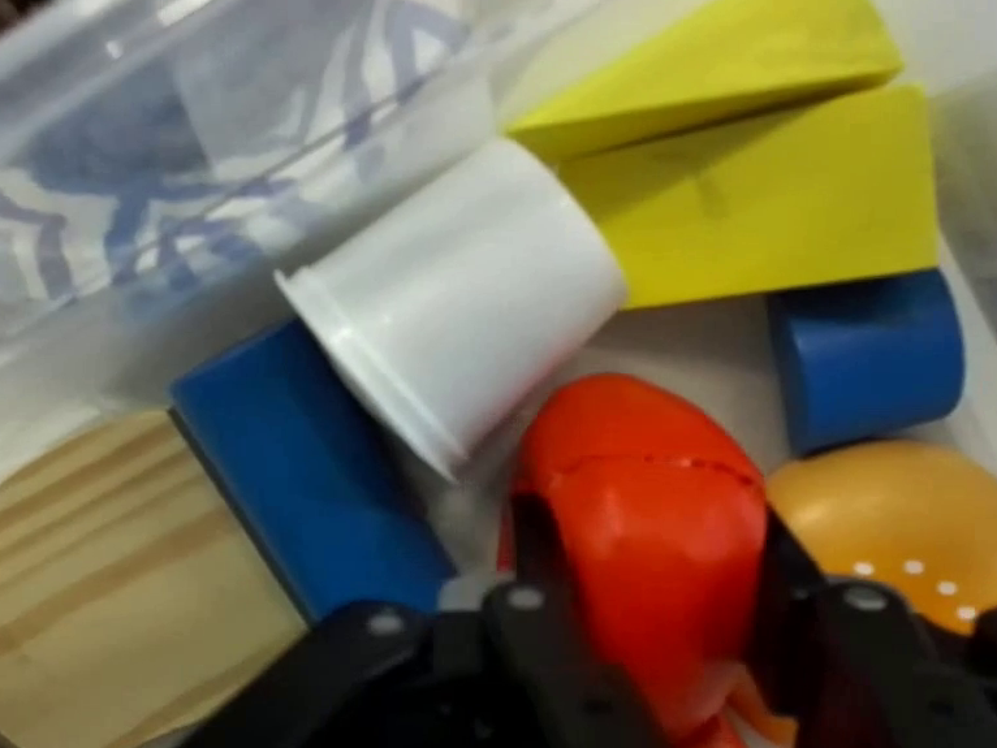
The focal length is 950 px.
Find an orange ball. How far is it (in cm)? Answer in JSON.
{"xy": [638, 478], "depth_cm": 14.9}
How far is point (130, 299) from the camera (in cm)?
16.2
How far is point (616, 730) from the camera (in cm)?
9.3
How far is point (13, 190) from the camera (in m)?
0.169
